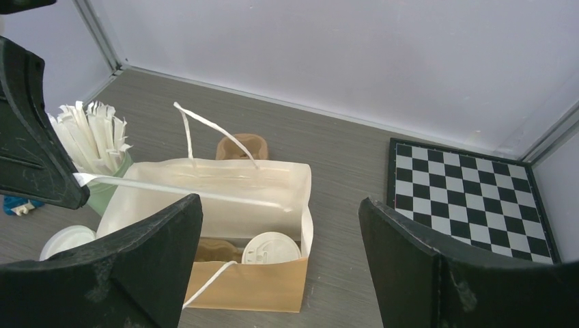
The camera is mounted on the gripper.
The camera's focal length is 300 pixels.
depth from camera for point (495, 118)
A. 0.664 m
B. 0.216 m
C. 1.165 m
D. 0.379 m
A
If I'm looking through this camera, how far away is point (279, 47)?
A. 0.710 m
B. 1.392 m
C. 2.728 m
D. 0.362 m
A
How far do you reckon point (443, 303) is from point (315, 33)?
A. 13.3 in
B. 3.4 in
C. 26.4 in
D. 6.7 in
C
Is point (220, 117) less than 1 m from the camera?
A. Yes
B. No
A
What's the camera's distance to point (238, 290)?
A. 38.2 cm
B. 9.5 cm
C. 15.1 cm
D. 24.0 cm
A
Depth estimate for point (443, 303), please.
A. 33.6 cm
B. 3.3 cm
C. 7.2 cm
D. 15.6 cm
C
